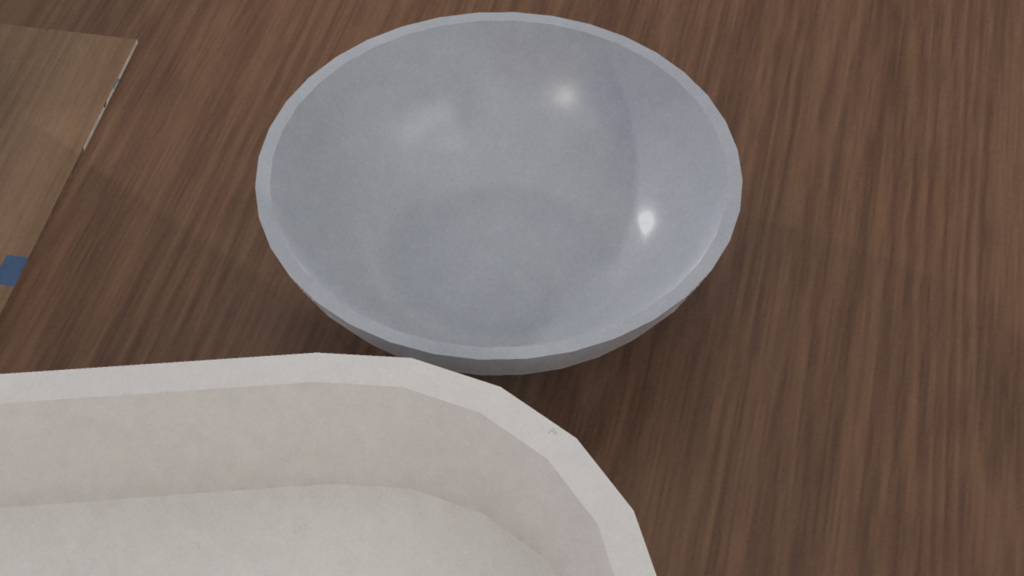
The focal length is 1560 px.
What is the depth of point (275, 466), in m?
0.30
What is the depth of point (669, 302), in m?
0.30
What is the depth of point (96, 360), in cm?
33.2
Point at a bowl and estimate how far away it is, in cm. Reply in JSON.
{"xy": [499, 191], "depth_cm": 35.9}
